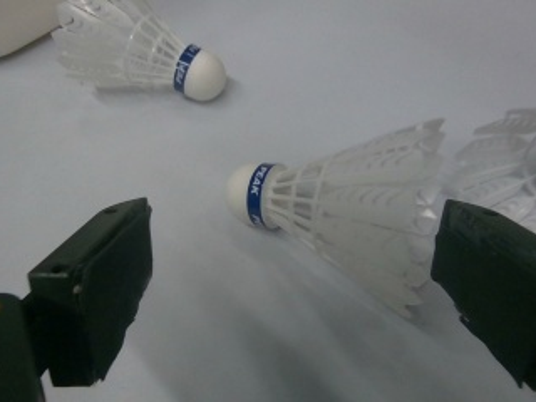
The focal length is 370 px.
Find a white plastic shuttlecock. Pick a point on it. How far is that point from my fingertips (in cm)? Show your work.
Where the fingertips would meet: pixel (284, 221), depth ≈ 11.2 cm
White plastic shuttlecock: pixel (121, 47), depth ≈ 18.2 cm
Forward = object depth - fingertip depth = 18.2 - 11.2 = 7.0 cm
Right of the fingertips ≈ -7.6 cm
Down from the fingertips ≈ -8.3 cm
Straight-line distance = sqrt(forward^2 + right^2 + down^2) = sqrt(7.0^2 + (-7.6)^2 + (-8.3)^2) = 13.3 cm
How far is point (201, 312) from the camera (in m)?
0.14
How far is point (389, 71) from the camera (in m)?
0.20
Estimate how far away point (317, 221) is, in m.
0.12
